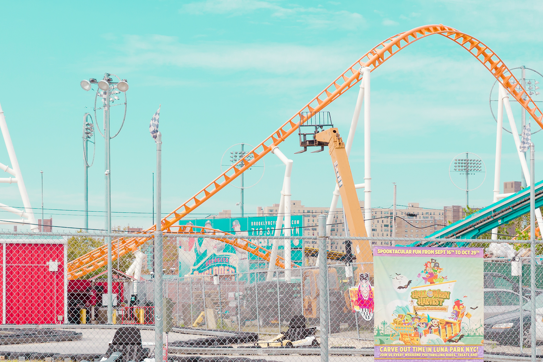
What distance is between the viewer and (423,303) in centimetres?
1052

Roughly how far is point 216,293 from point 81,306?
555cm

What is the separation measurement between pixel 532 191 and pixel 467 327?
249cm

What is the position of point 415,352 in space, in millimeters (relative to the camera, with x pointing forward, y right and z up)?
(10465, 1749, -2085)

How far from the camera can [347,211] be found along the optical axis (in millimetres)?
33613

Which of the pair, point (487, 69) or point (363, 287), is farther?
point (487, 69)

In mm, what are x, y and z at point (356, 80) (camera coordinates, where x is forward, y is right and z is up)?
(41210, 4094, 4875)

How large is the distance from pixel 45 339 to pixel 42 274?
680 centimetres

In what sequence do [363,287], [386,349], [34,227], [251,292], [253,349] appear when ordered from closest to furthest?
[386,349], [253,349], [363,287], [251,292], [34,227]

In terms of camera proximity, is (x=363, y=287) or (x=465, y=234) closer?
(x=363, y=287)

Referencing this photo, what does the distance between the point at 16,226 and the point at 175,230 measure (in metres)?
8.12

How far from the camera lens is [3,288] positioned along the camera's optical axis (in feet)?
99.5

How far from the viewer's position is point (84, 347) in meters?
22.7

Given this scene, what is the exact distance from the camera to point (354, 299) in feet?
84.4

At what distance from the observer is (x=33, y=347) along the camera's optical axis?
23.0 m

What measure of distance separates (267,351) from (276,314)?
10.4 metres

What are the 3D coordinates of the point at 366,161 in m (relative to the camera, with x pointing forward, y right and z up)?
(36.64, 4.08, 0.84)

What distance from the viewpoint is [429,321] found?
10.5 m

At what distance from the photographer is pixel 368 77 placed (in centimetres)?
3863

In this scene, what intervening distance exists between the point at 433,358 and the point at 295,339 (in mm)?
11402

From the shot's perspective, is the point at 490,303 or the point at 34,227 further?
the point at 34,227

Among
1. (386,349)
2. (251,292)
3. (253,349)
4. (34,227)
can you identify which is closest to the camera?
(386,349)

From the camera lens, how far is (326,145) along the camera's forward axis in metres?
38.7
